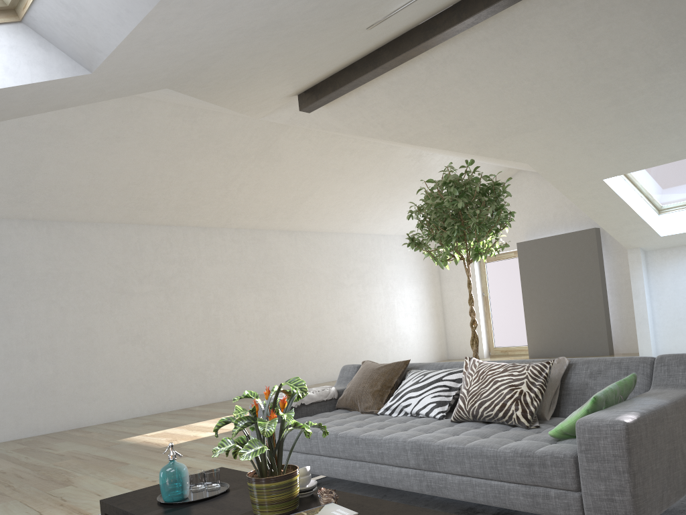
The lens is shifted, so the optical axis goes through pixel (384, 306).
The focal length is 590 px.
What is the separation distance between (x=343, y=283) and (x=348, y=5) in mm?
7633

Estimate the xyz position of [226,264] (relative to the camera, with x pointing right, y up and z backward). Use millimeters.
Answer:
(-2553, 686, -9644)

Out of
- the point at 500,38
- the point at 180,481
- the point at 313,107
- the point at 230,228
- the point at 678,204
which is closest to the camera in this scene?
the point at 180,481

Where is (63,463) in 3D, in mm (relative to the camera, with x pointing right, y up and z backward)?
(-2939, -1429, -5447)

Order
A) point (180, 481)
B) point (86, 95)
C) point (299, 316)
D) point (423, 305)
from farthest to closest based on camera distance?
1. point (423, 305)
2. point (299, 316)
3. point (86, 95)
4. point (180, 481)

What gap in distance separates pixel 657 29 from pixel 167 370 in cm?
745

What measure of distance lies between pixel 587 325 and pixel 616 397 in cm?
852

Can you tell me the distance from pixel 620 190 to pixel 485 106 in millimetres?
2501

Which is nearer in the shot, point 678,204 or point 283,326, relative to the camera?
point 678,204

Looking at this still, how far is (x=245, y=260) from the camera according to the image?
390 inches

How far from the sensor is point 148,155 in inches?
291

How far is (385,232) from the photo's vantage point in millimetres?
12155

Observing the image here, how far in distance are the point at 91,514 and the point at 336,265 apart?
797 cm

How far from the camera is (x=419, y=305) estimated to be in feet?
42.0

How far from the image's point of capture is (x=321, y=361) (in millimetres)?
10808

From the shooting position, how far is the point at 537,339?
11323mm

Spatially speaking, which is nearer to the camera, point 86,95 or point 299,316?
point 86,95

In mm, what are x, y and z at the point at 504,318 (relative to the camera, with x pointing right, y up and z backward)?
(2525, -236, -12447)

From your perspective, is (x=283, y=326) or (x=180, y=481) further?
(x=283, y=326)

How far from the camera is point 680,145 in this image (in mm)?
6607

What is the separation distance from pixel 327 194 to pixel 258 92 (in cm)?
424

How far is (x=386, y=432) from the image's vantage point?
3.08 meters

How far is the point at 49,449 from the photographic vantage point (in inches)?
249
